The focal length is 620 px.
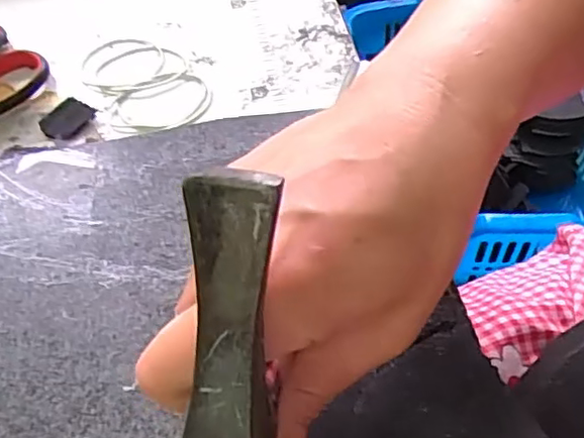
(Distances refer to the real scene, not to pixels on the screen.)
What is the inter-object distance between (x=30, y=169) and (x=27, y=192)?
0.057 ft

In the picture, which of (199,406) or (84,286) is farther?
(84,286)

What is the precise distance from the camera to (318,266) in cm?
16.5

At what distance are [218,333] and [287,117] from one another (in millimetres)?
226

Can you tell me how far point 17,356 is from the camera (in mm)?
265

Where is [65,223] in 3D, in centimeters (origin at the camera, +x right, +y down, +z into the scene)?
(-11.3, 0.2, 31.0)

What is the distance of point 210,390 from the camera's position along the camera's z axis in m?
0.153

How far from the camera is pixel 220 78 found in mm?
403

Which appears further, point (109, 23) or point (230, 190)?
point (109, 23)

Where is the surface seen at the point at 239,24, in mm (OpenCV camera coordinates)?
(-37, -138, 442)

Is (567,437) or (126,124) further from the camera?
(126,124)

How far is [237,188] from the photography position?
5.24 inches

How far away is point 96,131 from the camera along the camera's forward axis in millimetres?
377

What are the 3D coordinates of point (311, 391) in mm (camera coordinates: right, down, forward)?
(6, 53, 192)

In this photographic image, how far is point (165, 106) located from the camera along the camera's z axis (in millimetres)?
389

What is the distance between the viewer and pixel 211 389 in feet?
0.500

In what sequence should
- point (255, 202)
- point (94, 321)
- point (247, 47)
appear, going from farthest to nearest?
1. point (247, 47)
2. point (94, 321)
3. point (255, 202)

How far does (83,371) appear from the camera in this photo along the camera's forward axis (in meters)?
0.260

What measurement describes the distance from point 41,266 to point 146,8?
236 millimetres

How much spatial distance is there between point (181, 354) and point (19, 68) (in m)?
0.319

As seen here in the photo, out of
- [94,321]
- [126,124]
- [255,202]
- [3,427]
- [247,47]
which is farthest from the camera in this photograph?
[247,47]

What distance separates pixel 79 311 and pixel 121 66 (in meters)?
0.201
